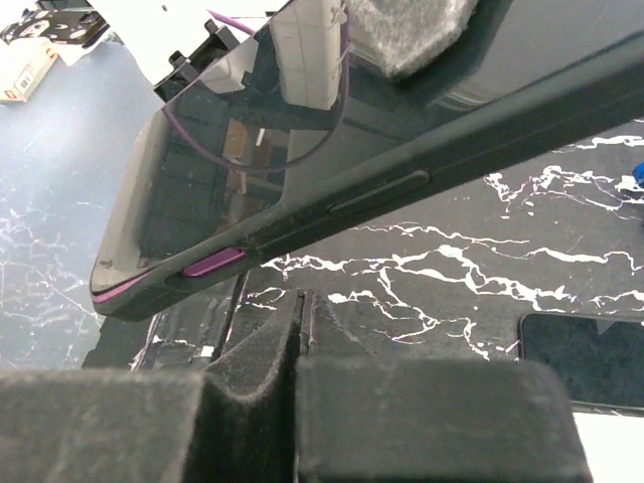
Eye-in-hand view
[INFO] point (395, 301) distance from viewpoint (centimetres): 37.7
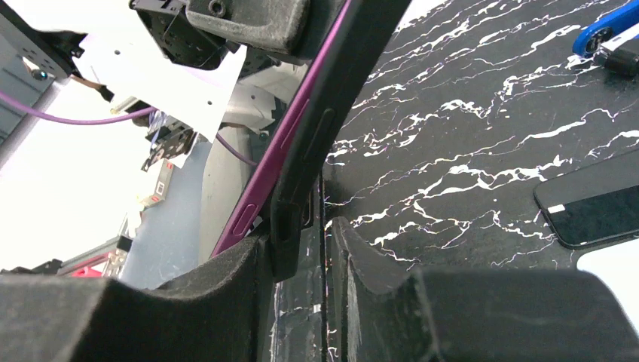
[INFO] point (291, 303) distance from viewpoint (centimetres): 41.1
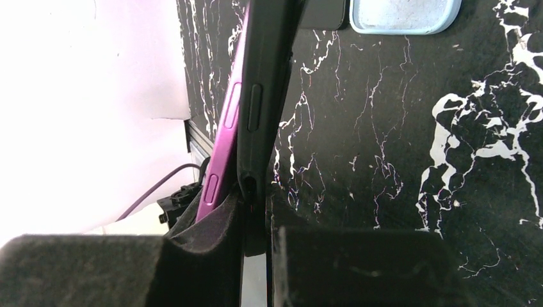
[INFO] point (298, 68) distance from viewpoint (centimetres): 29.2
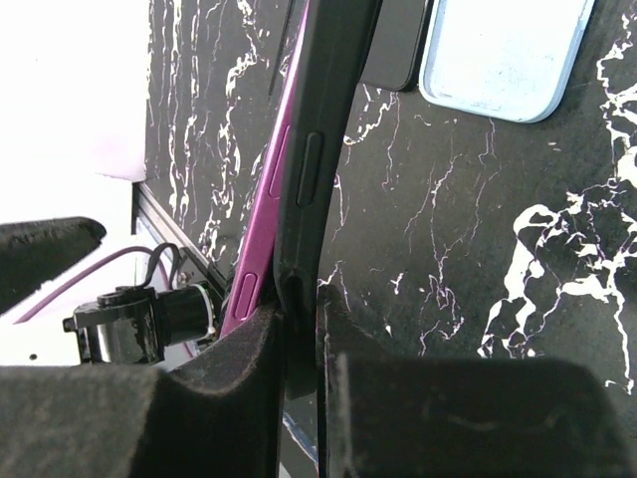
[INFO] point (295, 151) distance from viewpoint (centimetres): 8.8
